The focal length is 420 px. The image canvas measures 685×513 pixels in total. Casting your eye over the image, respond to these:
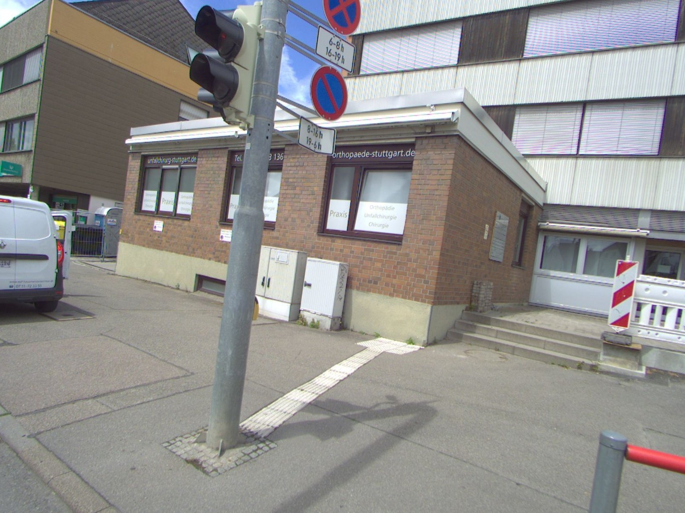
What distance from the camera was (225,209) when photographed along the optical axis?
10752mm

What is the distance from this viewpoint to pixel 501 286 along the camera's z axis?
34.2ft

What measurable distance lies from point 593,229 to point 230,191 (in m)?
10.0

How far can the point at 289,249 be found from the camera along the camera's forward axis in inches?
363

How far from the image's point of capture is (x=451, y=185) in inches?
286

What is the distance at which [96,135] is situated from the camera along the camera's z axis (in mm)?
20400

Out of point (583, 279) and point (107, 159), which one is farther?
point (107, 159)

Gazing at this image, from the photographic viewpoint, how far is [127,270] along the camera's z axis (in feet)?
43.5

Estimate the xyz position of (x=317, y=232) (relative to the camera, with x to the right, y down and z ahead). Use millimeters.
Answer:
(-530, -480, 8818)

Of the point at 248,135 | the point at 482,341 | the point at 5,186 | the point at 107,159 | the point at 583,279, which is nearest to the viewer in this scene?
the point at 248,135

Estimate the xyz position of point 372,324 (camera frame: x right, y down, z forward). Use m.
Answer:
(0.57, 1.23, 7.87)

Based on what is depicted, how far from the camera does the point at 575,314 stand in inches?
479

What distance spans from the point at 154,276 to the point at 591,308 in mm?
12892

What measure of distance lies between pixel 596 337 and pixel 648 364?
32.6 inches

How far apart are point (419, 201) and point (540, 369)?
3.24 meters

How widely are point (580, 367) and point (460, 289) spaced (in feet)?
7.71

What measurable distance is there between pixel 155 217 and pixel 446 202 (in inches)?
355

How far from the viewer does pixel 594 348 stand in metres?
7.08

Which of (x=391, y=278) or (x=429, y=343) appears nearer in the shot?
(x=429, y=343)

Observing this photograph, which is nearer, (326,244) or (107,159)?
(326,244)

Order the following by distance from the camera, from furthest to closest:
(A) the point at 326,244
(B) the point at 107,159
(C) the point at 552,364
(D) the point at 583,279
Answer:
(B) the point at 107,159 > (D) the point at 583,279 > (A) the point at 326,244 > (C) the point at 552,364

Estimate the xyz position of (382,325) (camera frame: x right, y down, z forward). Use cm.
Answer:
(74, 123, 772)

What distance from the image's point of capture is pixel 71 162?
19626 mm
